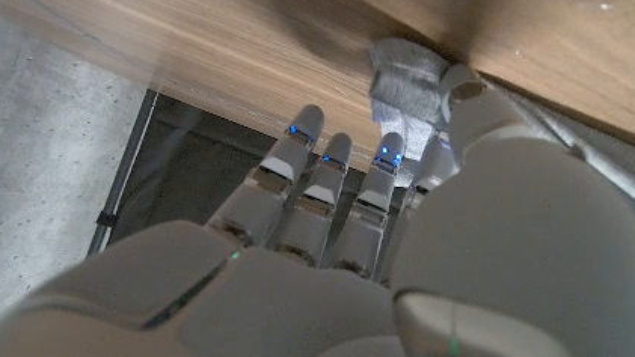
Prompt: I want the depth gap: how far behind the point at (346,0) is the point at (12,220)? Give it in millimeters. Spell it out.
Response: Six hundred twenty-one millimetres

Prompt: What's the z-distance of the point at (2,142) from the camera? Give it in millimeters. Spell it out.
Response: Six hundred ninety-seven millimetres

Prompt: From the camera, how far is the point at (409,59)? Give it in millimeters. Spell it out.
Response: One hundred twenty-five millimetres

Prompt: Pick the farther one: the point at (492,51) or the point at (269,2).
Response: The point at (269,2)

